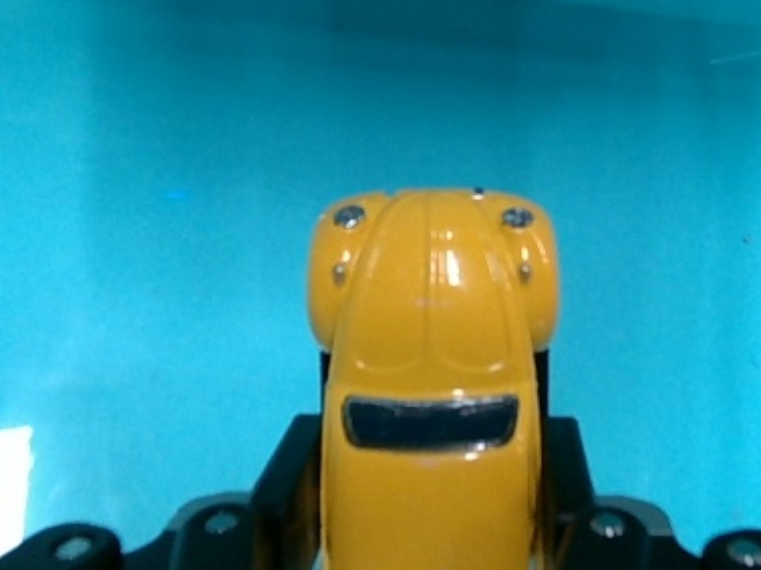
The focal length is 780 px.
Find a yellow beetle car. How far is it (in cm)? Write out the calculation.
Position in the image: (433, 282)
Endpoints: (323, 422), (540, 422)
Span in pixels = 540 − 323 = 217 px
Real span ≈ 3.8 cm
Distance = focal length × real span ÷ span in pixels = 780 × 3.8 ÷ 217 = 13.7 cm
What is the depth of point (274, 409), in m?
0.207
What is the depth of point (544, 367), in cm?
16.4
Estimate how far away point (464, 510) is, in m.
0.127
